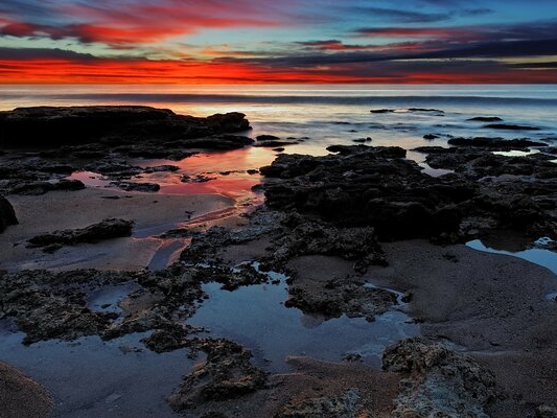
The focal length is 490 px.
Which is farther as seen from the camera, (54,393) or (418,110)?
(418,110)

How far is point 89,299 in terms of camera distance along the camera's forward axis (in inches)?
287

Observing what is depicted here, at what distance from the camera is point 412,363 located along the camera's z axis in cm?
525

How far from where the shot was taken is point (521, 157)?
1949 cm

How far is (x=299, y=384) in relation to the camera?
5.19 metres

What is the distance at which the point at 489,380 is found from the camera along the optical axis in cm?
504

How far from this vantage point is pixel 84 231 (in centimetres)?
999

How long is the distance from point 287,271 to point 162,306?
2354mm

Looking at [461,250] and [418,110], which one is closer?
[461,250]

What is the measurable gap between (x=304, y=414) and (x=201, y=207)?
880cm

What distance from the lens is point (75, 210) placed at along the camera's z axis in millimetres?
12335

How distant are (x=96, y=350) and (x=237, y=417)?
2214 mm

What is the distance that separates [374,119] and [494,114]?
2065cm

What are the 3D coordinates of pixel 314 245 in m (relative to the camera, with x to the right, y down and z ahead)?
(0.67, 0.68, 9.19)

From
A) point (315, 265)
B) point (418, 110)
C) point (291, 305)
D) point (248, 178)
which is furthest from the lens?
point (418, 110)

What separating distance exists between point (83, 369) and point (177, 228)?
221 inches

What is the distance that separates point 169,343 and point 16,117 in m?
26.9

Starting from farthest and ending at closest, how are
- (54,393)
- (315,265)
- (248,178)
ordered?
(248,178), (315,265), (54,393)

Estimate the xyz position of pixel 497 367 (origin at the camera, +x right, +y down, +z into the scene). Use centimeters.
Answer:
(247, 178, 547)

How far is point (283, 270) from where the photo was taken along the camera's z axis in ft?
27.7

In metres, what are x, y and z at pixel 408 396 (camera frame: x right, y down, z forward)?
(1.26, 1.83, 4.74)

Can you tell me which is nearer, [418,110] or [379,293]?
[379,293]

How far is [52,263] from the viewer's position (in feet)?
28.7
